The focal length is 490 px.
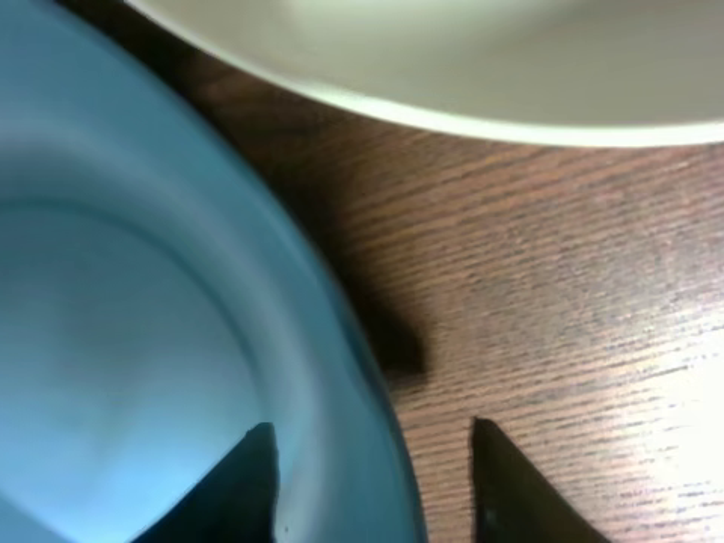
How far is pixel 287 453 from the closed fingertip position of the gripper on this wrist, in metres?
0.033

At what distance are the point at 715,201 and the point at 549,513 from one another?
2.92 inches

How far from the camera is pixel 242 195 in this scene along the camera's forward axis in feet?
0.357

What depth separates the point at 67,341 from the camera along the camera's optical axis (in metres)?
0.129

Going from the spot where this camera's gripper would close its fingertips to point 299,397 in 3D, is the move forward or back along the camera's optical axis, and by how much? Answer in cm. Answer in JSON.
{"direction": "forward", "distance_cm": 2.2}

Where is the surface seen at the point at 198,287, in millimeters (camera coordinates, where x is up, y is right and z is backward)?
(-4, -39, -118)

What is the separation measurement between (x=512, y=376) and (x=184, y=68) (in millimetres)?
104

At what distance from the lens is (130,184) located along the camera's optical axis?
0.113 meters

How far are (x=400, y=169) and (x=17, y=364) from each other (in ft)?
0.383

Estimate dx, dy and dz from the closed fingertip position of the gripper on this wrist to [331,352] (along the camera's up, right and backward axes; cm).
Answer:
(1.6, -0.7, -1.7)

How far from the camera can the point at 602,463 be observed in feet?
0.373

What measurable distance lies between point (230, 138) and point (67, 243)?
0.051 m

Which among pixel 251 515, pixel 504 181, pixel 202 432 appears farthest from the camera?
pixel 202 432

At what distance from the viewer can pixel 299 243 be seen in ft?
0.363

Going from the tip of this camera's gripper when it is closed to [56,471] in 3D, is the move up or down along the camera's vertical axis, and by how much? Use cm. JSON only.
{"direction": "down", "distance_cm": 2.3}

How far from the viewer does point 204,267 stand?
11.5 centimetres

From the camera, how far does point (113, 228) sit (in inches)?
4.67

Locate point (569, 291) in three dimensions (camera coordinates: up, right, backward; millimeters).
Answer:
(-4, 45, -107)

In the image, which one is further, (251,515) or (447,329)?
(447,329)

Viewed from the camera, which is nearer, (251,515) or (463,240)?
(251,515)

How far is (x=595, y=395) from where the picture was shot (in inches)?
4.36

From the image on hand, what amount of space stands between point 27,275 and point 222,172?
0.208 feet

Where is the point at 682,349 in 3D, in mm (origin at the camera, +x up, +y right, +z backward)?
(-17, 69, -105)

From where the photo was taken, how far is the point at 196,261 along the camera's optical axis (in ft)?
0.379

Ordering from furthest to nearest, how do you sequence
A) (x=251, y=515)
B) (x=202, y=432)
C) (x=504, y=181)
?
(x=202, y=432)
(x=504, y=181)
(x=251, y=515)

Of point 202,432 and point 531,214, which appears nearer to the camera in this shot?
point 531,214
